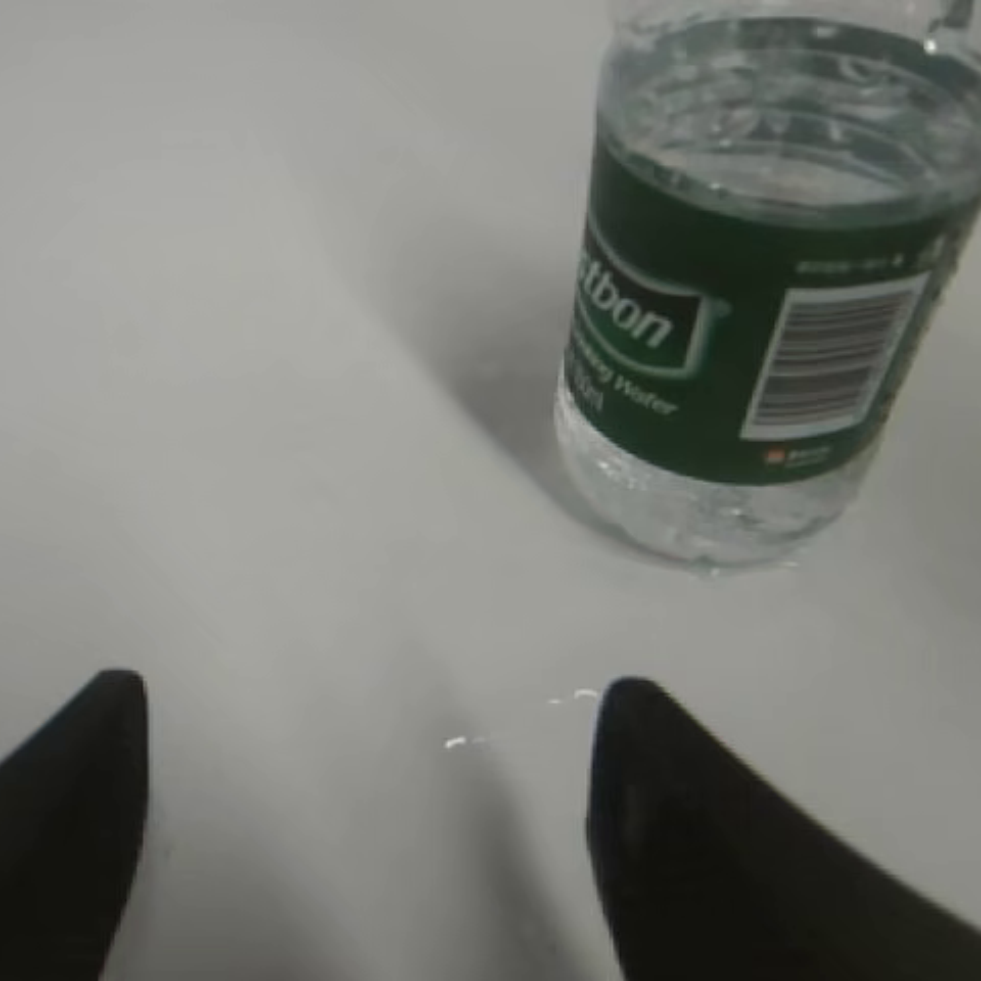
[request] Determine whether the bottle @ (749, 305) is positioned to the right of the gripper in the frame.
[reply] yes
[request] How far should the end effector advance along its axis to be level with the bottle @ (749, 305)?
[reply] 4.0 centimetres
